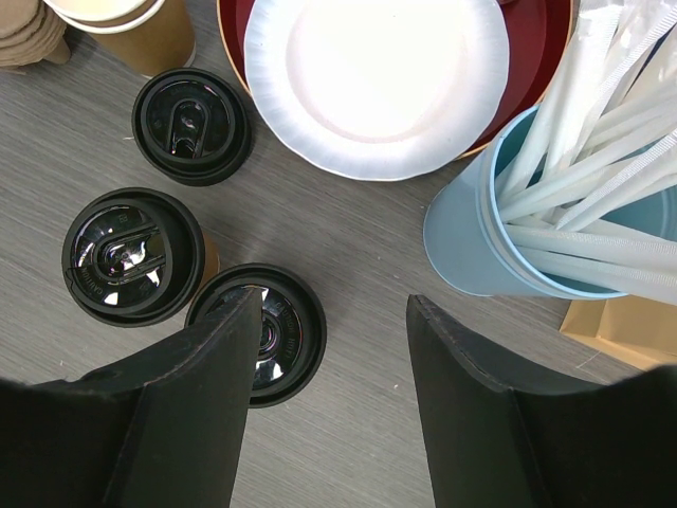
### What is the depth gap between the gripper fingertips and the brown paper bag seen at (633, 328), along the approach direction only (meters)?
0.056 meters

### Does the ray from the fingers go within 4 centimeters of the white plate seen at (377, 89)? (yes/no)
no

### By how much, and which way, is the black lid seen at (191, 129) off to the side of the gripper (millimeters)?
113 millimeters left

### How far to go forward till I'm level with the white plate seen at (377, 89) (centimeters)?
24.8 centimeters

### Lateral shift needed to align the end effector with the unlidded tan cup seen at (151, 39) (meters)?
0.136 meters left

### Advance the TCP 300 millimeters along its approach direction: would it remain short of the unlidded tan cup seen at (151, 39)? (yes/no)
no

